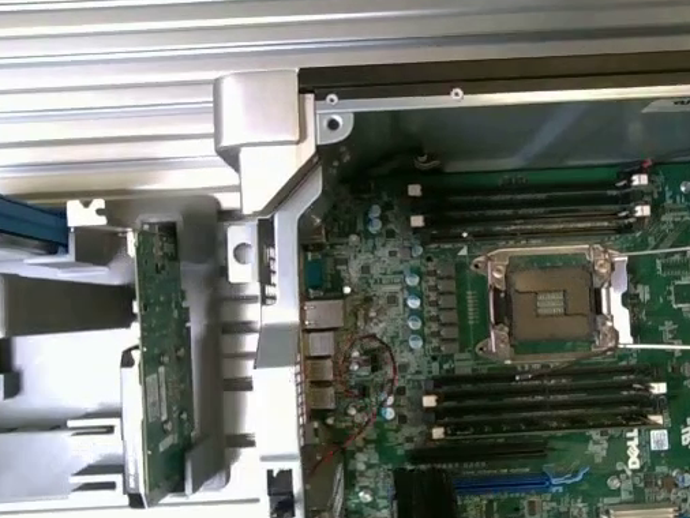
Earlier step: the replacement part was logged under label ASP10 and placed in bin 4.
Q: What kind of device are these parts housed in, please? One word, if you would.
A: Computer
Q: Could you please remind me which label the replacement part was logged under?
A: Label ASP10
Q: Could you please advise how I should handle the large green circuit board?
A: Hold it by the edges and avoid static.
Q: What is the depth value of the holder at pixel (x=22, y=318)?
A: 25.5 centimetres
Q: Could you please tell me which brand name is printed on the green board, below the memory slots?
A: Dell
